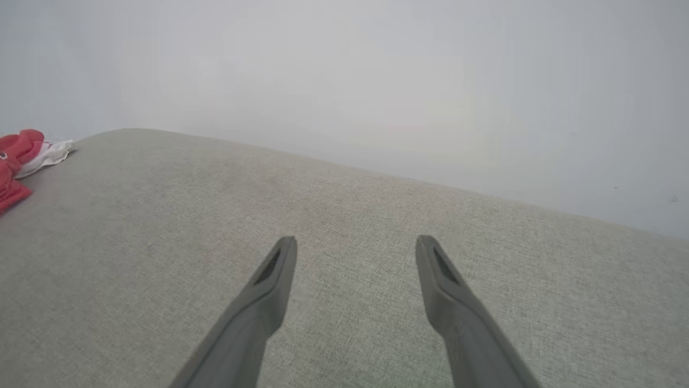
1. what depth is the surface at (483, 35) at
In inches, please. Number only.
12.4
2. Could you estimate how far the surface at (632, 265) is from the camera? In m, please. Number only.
0.220
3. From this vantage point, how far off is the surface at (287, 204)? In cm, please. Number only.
28.6
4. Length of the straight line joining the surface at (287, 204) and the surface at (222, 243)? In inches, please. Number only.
2.7
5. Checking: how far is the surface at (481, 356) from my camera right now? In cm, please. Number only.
6.3
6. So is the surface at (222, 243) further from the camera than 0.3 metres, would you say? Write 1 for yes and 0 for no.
0
